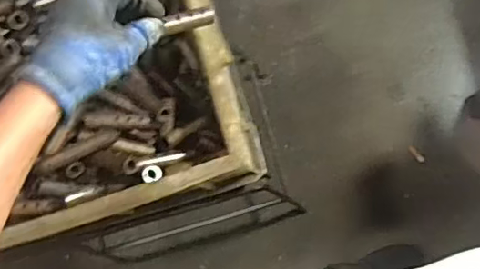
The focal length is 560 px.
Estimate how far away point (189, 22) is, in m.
0.475
